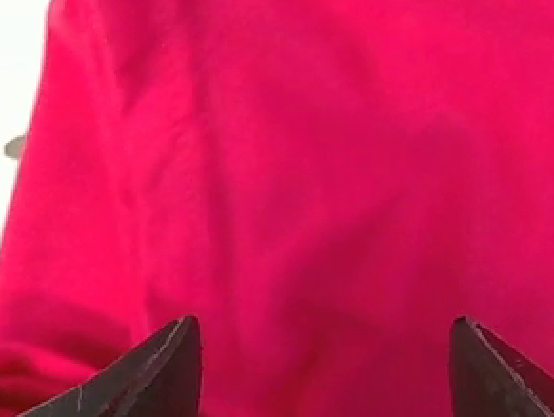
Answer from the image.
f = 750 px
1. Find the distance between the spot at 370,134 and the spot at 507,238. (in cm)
~3.8cm
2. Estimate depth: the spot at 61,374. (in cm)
~19.8cm
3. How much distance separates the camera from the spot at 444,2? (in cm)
~16.2cm
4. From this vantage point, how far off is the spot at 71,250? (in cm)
~19.9cm
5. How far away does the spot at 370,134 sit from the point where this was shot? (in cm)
~16.8cm
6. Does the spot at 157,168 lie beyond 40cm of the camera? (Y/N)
N
